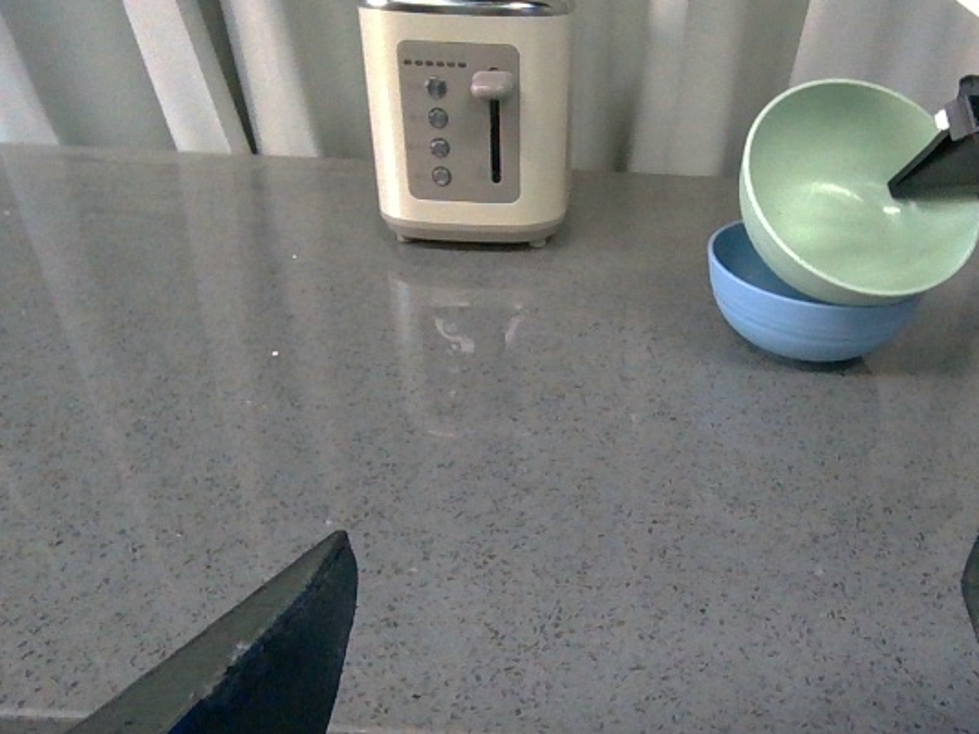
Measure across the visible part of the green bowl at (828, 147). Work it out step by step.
Physical size ≈ 13.8 cm
Edges: (792, 90), (907, 297)
Apparent size = sqrt((907 - 792)^2 + (297 - 90)^2) = 237 px
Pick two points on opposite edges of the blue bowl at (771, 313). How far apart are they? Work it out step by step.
Physical size ≈ 11.0 cm
Edges: (708, 267), (883, 341)
Apparent size = sqrt((883 - 708)^2 + (341 - 267)^2) = 190 px
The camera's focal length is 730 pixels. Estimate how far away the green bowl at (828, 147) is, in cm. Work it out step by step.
Depth = focal length * physical size / apparent size = 730 * 13.8 / 237 = 42.5 cm
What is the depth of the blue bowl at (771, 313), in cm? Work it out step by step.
Depth = focal length * physical size / apparent size = 730 * 11.0 / 190 = 42.3 cm
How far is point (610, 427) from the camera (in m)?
0.39
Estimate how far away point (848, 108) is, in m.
0.44
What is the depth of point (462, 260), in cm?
57.9
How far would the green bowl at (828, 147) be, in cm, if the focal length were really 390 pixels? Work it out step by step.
Depth = focal length * physical size / apparent size = 390 * 13.8 / 237 = 22.7 cm
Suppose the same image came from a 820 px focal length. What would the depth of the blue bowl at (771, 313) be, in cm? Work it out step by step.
Depth = focal length * physical size / apparent size = 820 * 11.0 / 190 = 47.5 cm
